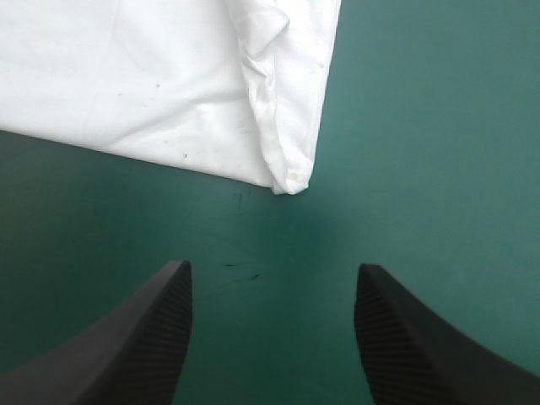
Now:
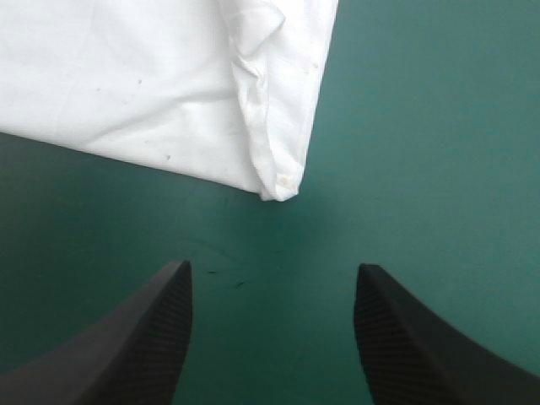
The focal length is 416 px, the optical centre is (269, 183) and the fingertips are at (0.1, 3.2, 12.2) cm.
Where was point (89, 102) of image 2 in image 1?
[112, 106]
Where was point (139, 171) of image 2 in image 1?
[159, 170]
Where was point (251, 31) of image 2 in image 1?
[258, 33]
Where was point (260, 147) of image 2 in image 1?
[270, 142]
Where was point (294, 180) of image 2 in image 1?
[304, 174]
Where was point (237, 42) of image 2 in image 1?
[246, 44]
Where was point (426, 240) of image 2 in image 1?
[432, 235]
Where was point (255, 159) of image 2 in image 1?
[266, 154]
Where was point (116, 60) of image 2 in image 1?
[135, 67]
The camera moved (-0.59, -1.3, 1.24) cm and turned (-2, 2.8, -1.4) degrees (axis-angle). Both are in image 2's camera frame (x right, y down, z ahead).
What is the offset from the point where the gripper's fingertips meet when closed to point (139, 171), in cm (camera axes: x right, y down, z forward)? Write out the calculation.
Same point in image 1: (159, 170)
Lens distortion: small
With the camera's turn undone = (159, 170) rotated by (2, -2.8, 1.4) degrees = (137, 152)
Disparity in y = 152 - 171 = -19 px
Pixels from centre = 152 - 183 = -31 px
Depth = (focal length · move down - pixels from centre · move ahead) / disparity = (416 · (-1.3) - (-31) · 1.24) / (-19) = (-540.8 - (-38.44)) / (-19) = -502.36 / (-19) = 26.4 cm
Right of the camera = (x - centre x) · depth / focal length = (139 - 269) · 26.4 / 416 = -8.2 cm
Down from the camera = (y - centre y) · depth / focal length = (171 - 183) · 26.4 / 416 = -0.8 cm
Offset = (right, down, depth) - fingertips = (-8.2, -0.8, 26.4) - (0.1, 3.2, 12.2) = (-8.3, -4.0, 14.2) cm
Between the fingers? no
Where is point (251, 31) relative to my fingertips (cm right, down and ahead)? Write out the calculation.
Same point in image 1: (258, 33)
Lens distortion: small
With the camera's turn undone = (258, 33) rotated by (2, -2.8, 1.4) degrees = (241, 16)
Disparity in y = 16 - 31 = -15 px
Pixels from centre = 16 - 183 = -167 px
Depth = (focal length · move down - pixels from centre · move ahead) / disparity = (416 · (-1.3) - (-167) · 1.24) / (-15) = (-540.8 - (-207.08)) / (-15) = -333.72 / (-15) = 22.2 cm
Right of the camera = (x - centre x) · depth / focal length = (251 - 269) · 22.2 / 416 = -1.0 cm
Down from the camera = (y - centre y) · depth / focal length = (31 - 183) · 22.2 / 416 = -8.1 cm
Offset = (right, down, depth) - fingertips = (-1.0, -8.1, 22.2) - (0.1, 3.2, 12.2) = (-1.1, -11.3, 10.0) cm
Between the fingers? no
